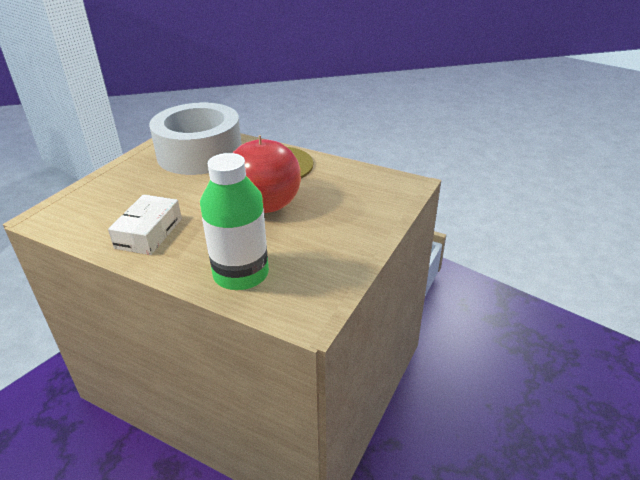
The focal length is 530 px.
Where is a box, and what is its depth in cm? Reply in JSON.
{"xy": [145, 224], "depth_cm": 52.9}
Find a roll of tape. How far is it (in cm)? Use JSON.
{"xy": [198, 145], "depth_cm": 63.6}
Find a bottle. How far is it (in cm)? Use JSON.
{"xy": [234, 225], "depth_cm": 44.5}
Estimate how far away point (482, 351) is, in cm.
80.4
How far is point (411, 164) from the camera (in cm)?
314.3
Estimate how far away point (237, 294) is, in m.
0.483
